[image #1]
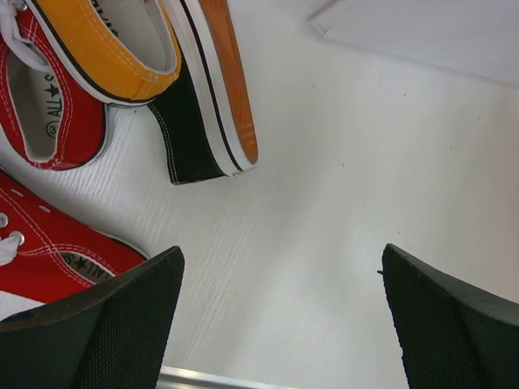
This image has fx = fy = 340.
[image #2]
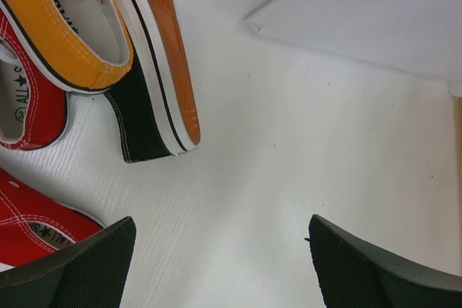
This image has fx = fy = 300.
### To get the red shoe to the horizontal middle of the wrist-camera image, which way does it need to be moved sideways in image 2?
Right.

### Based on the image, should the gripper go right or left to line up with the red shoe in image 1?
Left.

